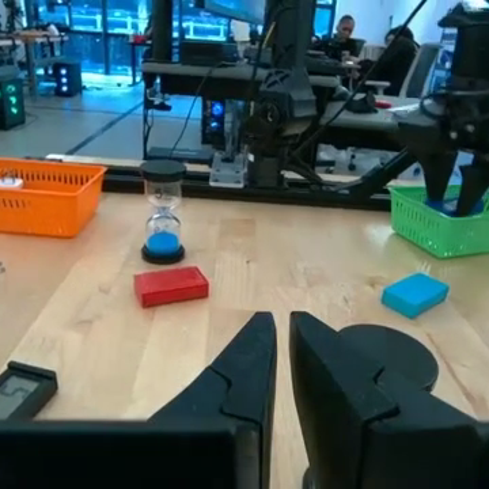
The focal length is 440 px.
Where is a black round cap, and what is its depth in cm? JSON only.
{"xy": [162, 170], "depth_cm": 42.4}
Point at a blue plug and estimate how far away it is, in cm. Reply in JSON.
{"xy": [419, 292], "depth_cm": 40.9}
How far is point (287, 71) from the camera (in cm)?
58.8
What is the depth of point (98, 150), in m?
3.08
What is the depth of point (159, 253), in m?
0.45
